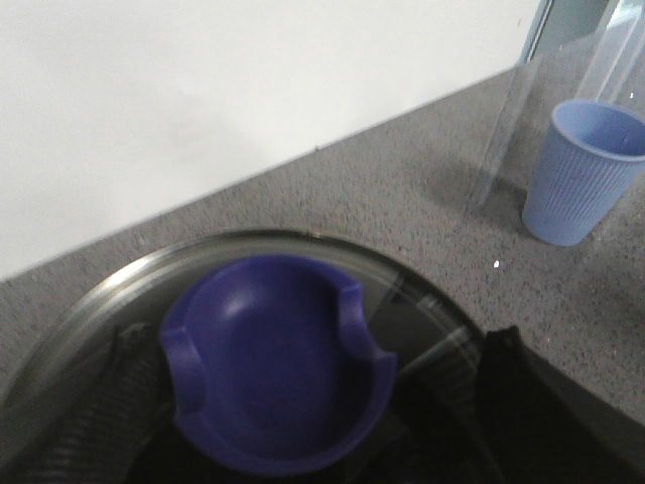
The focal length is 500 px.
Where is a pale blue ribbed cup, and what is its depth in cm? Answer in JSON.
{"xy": [592, 160], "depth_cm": 37.0}
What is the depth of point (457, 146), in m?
0.54
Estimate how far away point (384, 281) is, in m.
0.21
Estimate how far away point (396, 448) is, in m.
0.15
